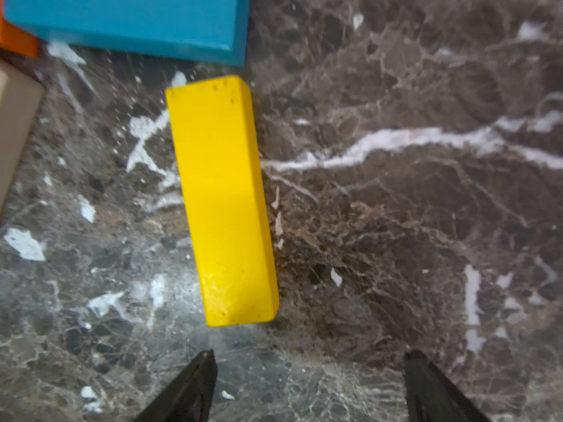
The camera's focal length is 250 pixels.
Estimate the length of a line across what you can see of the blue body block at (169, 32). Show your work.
Physical size ≈ 8.9 cm
Edge pixels: (30, 32), (246, 32)
Apparent size = 246 - 30 = 216 px
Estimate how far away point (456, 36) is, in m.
0.099
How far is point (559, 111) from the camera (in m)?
0.100
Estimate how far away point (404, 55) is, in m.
0.101
